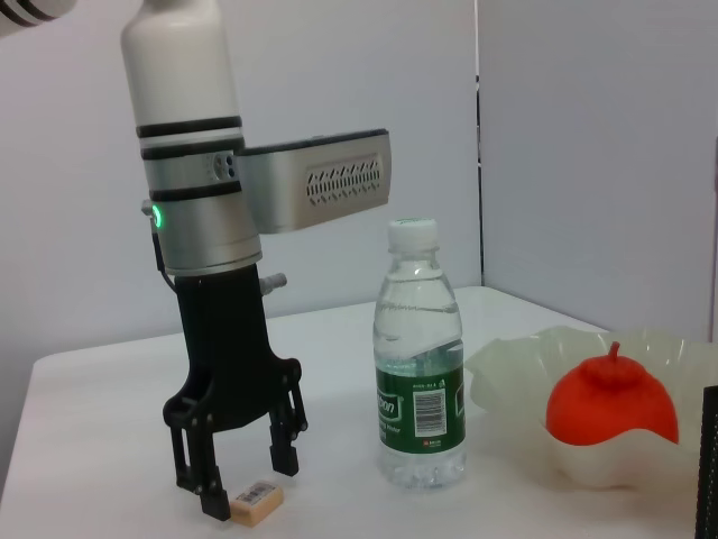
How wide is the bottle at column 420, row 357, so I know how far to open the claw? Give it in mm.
The physical width of the bottle at column 420, row 357 comes out to 58 millimetres.
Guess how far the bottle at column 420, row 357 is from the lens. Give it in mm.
In camera coordinates, the bottle at column 420, row 357 has a depth of 431 millimetres.
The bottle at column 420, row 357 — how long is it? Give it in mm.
In the real world, the longest dimension of the bottle at column 420, row 357 is about 178 millimetres.
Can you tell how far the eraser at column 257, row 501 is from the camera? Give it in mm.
The distance from the camera to the eraser at column 257, row 501 is 433 millimetres.
